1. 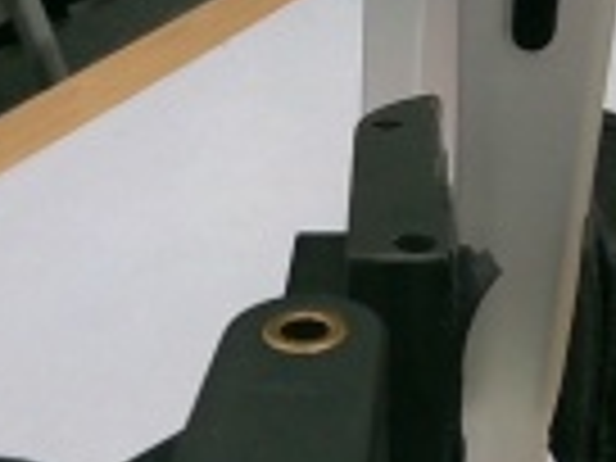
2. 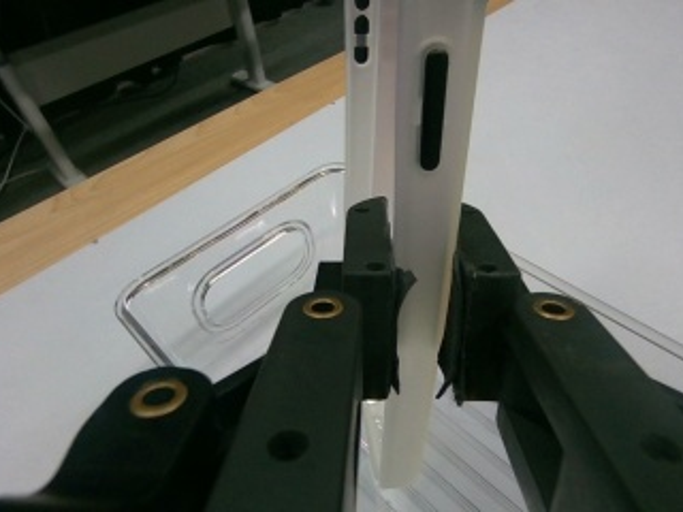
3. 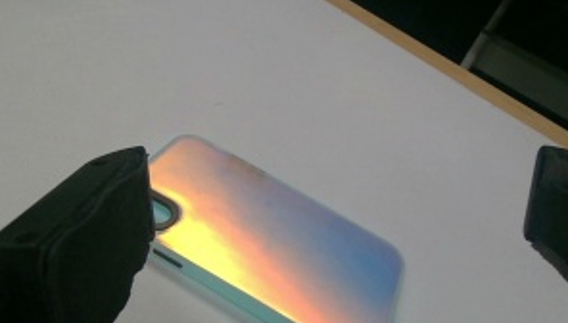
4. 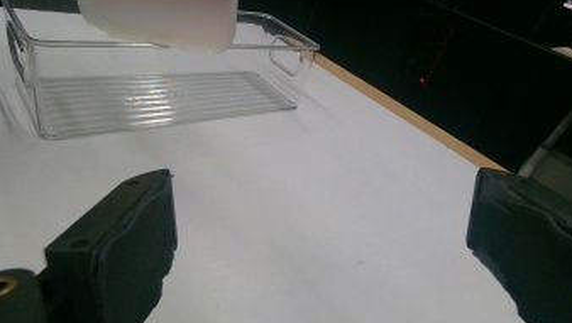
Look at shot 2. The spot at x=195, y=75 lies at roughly 76 inches from the camera.
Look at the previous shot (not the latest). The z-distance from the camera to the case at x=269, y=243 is 8 inches.
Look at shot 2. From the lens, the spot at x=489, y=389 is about 4 inches away.
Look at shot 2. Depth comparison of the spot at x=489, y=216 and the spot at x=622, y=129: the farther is the spot at x=622, y=129.
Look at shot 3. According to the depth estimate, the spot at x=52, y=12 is 12 inches from the camera.
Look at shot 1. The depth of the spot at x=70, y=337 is 15 inches.
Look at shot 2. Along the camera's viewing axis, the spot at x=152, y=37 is 61 inches out.
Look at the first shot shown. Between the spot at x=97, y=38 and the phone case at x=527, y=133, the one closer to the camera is the phone case at x=527, y=133.
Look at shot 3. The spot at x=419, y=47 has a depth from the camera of 21 inches.
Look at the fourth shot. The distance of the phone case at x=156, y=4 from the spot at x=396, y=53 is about 69 inches.
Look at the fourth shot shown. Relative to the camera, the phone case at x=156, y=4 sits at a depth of 7 inches.
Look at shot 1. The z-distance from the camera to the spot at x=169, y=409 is 13 inches.
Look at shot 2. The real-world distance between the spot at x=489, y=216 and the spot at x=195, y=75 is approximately 77 inches.
